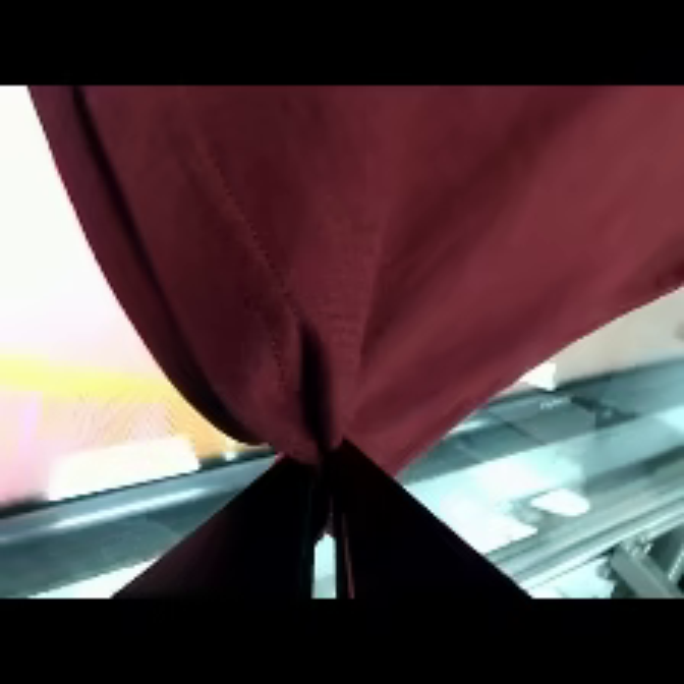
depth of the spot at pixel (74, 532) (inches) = 10.4
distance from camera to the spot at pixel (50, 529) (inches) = 10.2
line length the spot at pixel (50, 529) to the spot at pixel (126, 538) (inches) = 1.2
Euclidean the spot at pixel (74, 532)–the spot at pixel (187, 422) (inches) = 2.2
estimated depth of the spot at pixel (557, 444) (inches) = 16.5
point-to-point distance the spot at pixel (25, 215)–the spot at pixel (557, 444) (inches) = 12.6
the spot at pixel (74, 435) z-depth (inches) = 9.8
